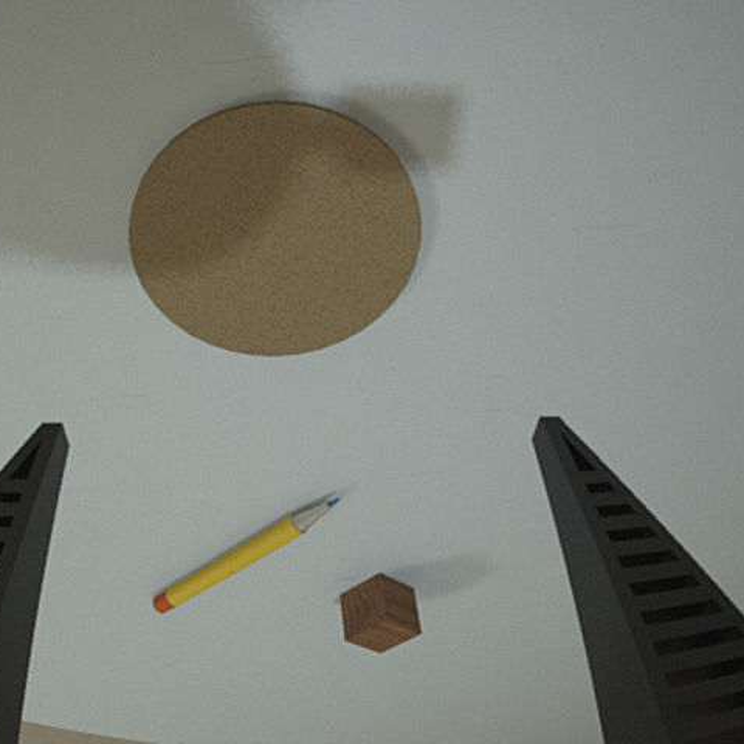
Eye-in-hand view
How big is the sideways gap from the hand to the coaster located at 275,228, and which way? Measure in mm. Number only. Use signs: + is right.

-5

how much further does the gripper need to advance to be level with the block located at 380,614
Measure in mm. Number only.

95

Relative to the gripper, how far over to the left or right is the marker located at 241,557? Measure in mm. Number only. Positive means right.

-26

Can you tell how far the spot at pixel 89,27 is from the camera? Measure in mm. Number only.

183

